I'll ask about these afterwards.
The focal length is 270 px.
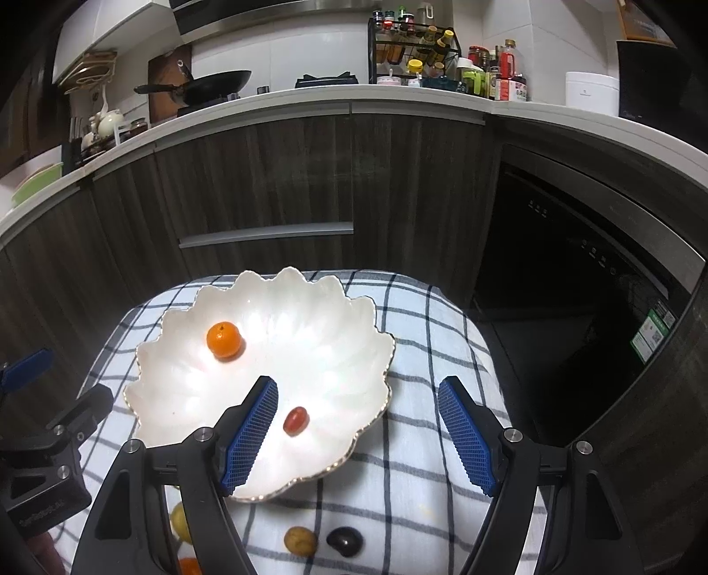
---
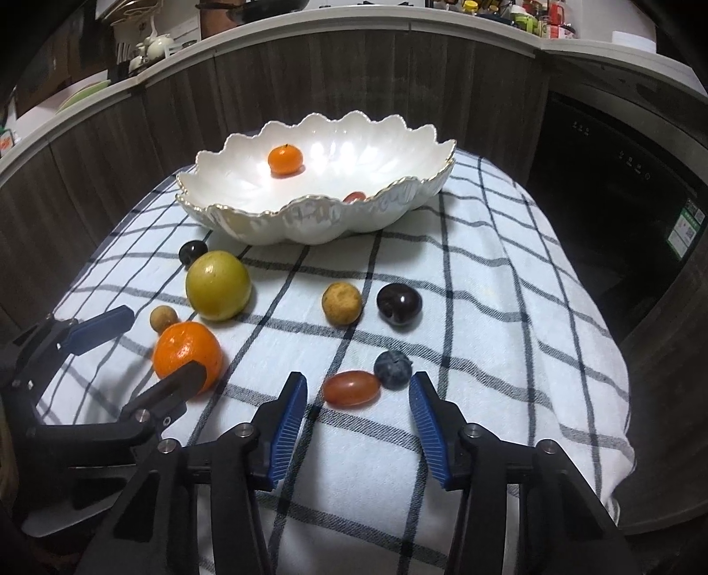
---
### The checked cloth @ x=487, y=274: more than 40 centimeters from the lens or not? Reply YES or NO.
NO

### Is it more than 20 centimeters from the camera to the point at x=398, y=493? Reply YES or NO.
NO

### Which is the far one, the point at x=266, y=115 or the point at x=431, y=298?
the point at x=266, y=115

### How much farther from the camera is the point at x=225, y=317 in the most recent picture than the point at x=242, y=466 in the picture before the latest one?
9.7 centimeters

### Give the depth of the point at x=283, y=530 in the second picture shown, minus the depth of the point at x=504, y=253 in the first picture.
-55.5 centimeters

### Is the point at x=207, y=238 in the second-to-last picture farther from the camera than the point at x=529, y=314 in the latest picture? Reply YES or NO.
YES

